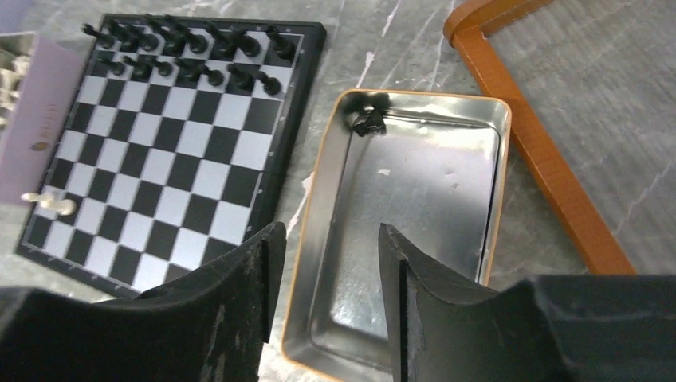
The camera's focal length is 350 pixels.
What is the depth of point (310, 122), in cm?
30.6
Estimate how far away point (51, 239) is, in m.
0.348
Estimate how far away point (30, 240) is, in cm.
35.7
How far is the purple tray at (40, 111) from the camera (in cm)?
38.2
